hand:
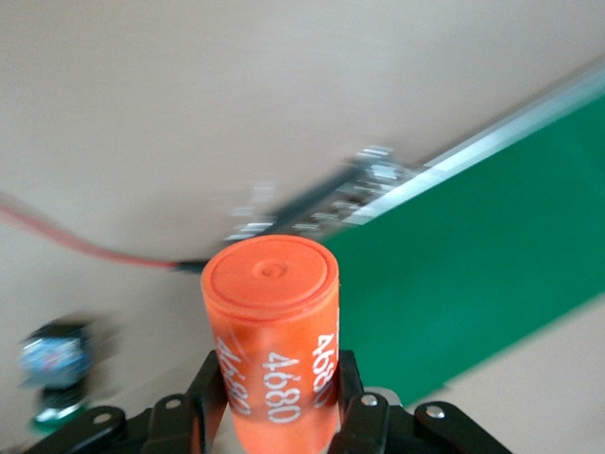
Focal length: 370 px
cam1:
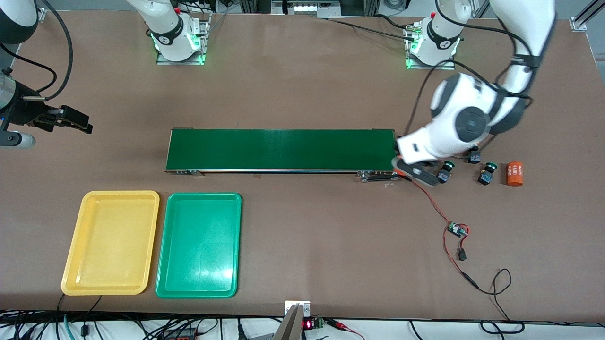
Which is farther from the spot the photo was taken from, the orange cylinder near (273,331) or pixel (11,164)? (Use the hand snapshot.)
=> It would be pixel (11,164).
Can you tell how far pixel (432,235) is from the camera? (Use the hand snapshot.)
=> It's about 24.3 centimetres away.
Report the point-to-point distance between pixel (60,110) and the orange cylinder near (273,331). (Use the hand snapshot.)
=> Around 24.9 centimetres, point to point.
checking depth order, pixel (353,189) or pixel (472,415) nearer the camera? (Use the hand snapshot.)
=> pixel (353,189)
